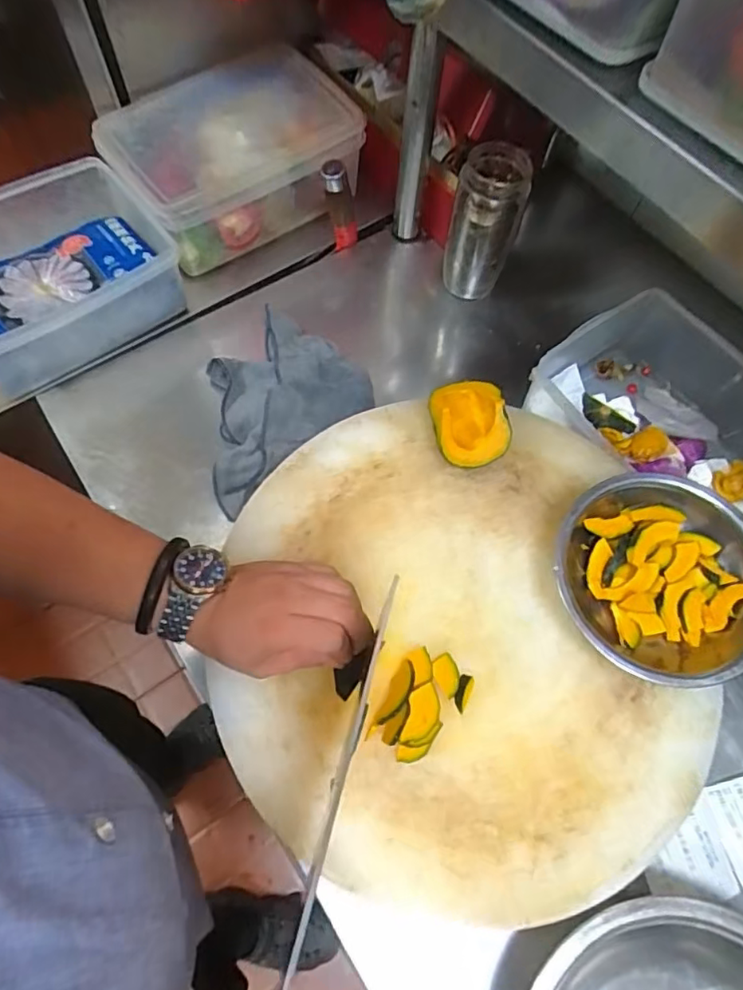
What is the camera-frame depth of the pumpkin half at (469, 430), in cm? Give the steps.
Edges: (469, 380), (469, 469)
Real size across the line of sight ≈ 7.8 cm
Apparent size = 469 - 380 = 89 px
Focal length ≈ 570 px
Distance = focal length × real size / apparent size = 570 × 7.8 / 89 = 50.0 cm
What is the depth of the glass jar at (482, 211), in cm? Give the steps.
Edges: (506, 142), (459, 299)
Real size across the line of sight ≈ 19.1 cm
Apparent size = √((506 - 459)² + (299 - 142)²) = 164 px
Distance = focal length × real size / apparent size = 570 × 19.1 / 164 = 66.4 cm
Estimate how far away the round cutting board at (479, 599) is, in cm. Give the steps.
Edges: (512, 408), (509, 929)
Real size across the line of sight ≈ 41.4 cm
Apparent size = √((512 - 509)² + (929 - 408)²) = 521 px
Distance = focal length × real size / apparent size = 570 × 41.4 / 521 = 45.3 cm
